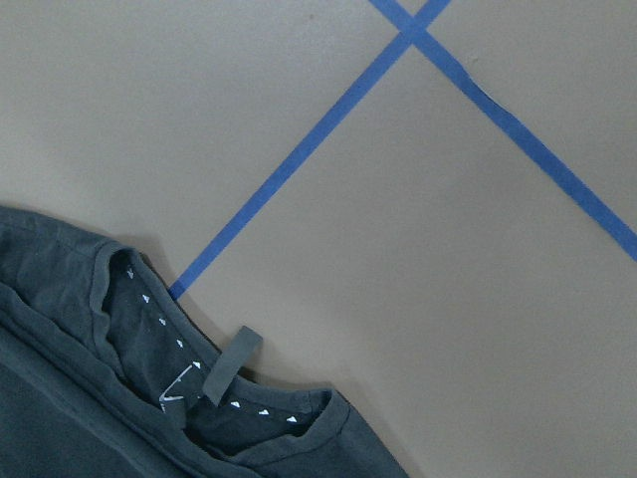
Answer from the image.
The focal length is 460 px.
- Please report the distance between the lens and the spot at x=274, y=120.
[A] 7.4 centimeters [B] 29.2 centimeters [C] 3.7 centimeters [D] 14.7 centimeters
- [B]
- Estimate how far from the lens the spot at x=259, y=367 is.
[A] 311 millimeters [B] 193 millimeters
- [A]
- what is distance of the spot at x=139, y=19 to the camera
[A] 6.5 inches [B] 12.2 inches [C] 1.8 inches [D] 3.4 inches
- [B]
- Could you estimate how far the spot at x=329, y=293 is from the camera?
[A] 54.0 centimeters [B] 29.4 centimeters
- [B]
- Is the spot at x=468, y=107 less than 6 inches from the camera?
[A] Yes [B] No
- [B]
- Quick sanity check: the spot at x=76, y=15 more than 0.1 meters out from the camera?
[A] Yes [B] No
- [A]
